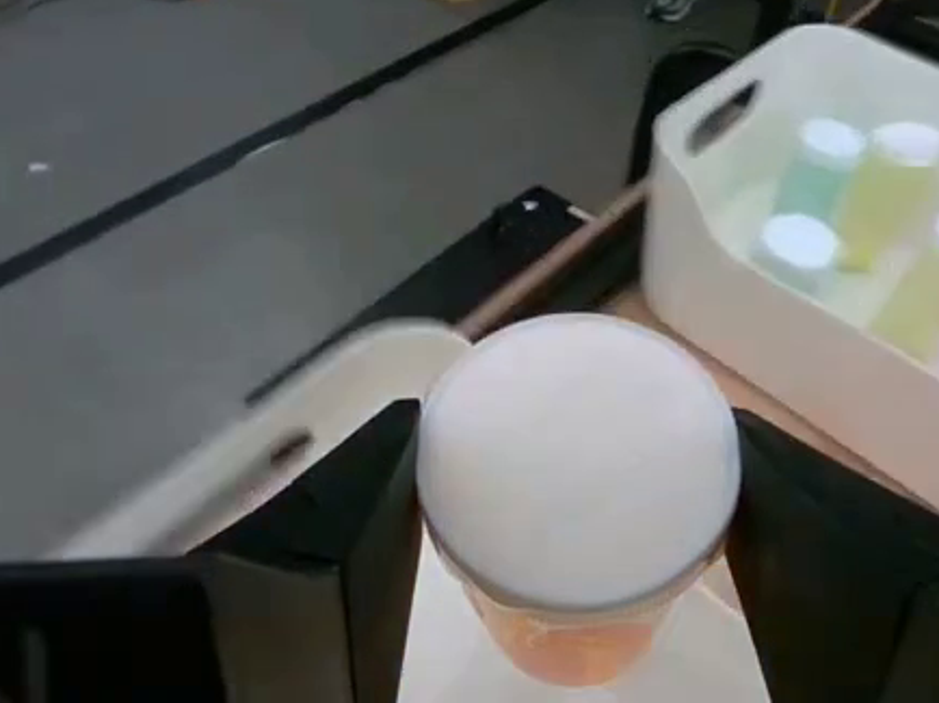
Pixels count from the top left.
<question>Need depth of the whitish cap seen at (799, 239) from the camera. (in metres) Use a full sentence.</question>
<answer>From where the picture was taken, the whitish cap seen at (799, 239) is about 0.243 m away.</answer>
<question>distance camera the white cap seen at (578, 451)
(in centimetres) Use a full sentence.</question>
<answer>The estimated depth of the white cap seen at (578, 451) from the camera is 8.9 cm.</answer>
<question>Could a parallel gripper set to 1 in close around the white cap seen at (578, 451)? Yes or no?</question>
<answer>no</answer>
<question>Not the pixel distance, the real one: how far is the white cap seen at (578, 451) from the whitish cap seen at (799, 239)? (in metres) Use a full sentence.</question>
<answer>The white cap seen at (578, 451) and the whitish cap seen at (799, 239) are 0.184 m apart.</answer>
